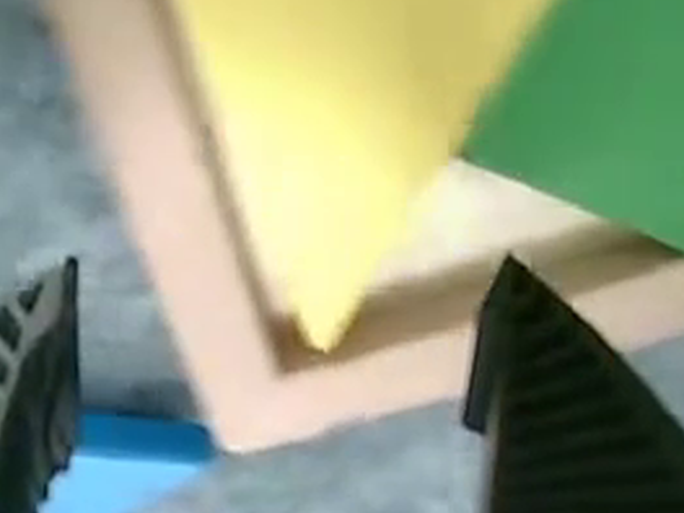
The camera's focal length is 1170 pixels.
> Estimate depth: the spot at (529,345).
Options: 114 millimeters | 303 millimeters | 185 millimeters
114 millimeters
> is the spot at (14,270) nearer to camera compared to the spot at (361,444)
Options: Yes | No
Yes
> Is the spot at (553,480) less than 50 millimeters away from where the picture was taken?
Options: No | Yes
No
